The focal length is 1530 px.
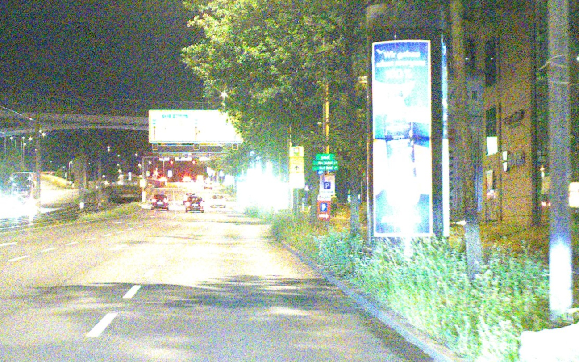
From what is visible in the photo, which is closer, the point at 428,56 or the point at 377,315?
the point at 377,315

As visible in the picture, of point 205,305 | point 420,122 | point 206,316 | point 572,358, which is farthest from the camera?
point 420,122

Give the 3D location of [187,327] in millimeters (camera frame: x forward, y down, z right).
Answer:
(17074, 1631, -1137)

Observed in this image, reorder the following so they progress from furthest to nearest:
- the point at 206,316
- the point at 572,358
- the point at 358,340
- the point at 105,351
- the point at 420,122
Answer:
1. the point at 420,122
2. the point at 206,316
3. the point at 358,340
4. the point at 105,351
5. the point at 572,358

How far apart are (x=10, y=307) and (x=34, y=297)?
6.99ft

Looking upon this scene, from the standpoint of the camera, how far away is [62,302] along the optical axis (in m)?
20.3

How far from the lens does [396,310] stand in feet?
62.5

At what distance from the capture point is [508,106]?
246ft

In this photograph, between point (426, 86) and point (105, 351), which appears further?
point (426, 86)

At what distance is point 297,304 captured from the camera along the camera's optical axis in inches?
831

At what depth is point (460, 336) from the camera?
48.8 ft

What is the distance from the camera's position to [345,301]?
21.8m

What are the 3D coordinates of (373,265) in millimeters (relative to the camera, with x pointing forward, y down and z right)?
(25342, 1387, 1396)

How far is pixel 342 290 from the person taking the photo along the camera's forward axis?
2391 cm

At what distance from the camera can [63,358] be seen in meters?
13.6

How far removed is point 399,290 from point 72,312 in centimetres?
477

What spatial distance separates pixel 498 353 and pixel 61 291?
1140cm

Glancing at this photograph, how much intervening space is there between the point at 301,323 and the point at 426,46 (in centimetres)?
1019

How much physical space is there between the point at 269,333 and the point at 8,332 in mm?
2787

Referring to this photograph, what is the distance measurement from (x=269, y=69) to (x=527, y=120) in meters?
22.5

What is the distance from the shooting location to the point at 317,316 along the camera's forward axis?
1905 cm

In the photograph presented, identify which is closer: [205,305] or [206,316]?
[206,316]

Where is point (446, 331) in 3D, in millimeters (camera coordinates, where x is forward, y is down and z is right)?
(15664, 1527, 1609)
